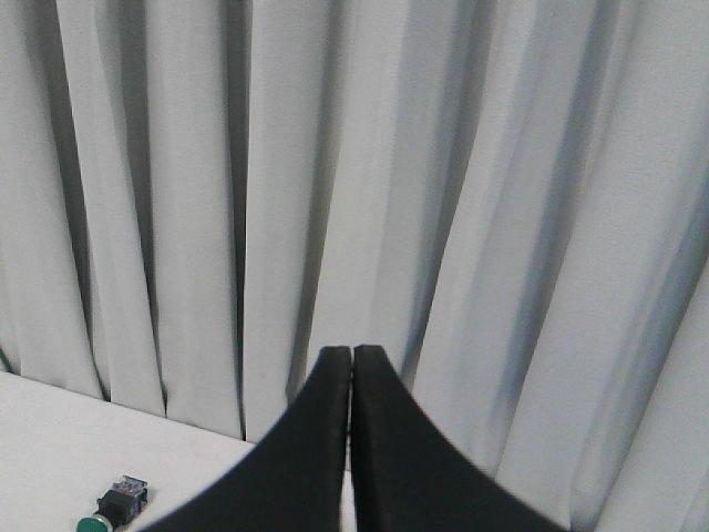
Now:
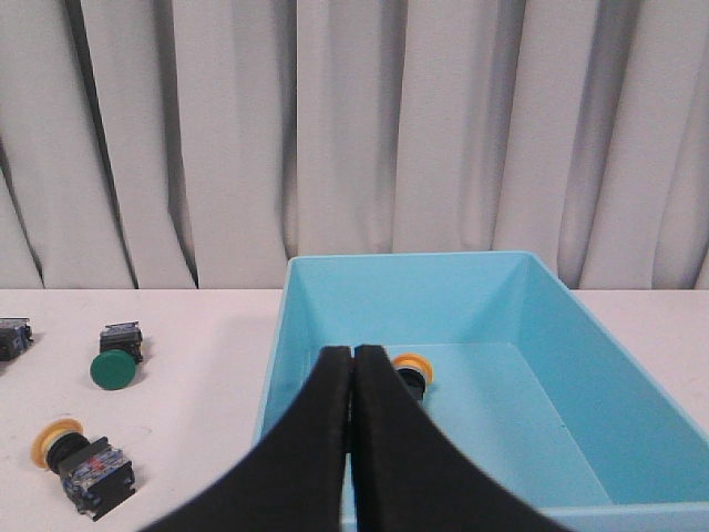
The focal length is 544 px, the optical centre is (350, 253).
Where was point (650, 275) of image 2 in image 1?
out of view
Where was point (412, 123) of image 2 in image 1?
[541, 382]
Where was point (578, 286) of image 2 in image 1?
out of view
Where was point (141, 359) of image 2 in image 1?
out of view
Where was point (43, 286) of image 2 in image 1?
[165, 416]
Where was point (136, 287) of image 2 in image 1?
[243, 438]
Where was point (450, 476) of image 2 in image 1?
on the gripper
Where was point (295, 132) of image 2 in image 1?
[418, 350]
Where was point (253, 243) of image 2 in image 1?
hidden
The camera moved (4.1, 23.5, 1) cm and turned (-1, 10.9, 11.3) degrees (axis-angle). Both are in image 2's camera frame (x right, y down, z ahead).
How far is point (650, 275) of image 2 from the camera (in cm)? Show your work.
Same point in image 1: out of view, so can't triangulate
Depth by eye ≈ 67.7 cm
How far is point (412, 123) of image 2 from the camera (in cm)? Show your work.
Same point in image 1: (541, 382)
Lens distortion: small
With the camera's turn undone = (541, 382) rotated by (1, -10.9, -11.3) degrees = (450, 338)
Parallax in y = 338 - 123 = 215 px
Pixels from centre = 338 - 253 = 85 px
Depth = (focal length · move down - pixels from centre · move ahead) / parallax = (544 · 23.5 - 85 · 1) / 215 = (12784 - 85) / 215 = 12699 / 215 = 59.1 cm
